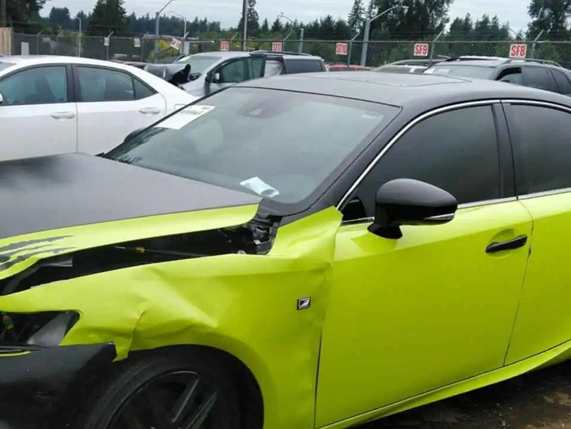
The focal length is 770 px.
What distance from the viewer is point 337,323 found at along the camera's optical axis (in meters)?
2.94

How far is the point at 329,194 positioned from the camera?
10.1 ft

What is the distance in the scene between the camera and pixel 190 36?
39.0 metres

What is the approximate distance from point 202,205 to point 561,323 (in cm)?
213

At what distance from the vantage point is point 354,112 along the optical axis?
351cm

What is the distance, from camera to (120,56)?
104ft

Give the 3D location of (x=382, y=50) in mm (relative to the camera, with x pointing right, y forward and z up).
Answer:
(3209, 26906, 5450)

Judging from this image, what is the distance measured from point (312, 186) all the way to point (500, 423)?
174 centimetres

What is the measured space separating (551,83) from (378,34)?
50.3 m

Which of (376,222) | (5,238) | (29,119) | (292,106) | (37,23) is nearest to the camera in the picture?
(5,238)

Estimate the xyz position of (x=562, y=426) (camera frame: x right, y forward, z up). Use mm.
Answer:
(1412, 3970, -1085)

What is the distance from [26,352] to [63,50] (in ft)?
106

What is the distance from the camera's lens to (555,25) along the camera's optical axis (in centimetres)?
4948

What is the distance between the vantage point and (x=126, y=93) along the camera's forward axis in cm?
868

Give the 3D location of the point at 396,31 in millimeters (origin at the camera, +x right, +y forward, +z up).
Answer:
(8527, 62870, 14110)

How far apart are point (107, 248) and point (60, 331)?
34cm

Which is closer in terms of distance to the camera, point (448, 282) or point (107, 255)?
point (107, 255)

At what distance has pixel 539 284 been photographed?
3.79 m

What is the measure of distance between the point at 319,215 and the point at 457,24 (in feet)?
187

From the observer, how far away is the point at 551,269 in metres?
3.82

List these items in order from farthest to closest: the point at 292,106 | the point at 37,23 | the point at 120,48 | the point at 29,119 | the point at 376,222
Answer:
the point at 37,23
the point at 120,48
the point at 29,119
the point at 292,106
the point at 376,222

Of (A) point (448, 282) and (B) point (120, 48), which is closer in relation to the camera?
(A) point (448, 282)

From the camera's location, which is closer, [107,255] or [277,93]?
[107,255]
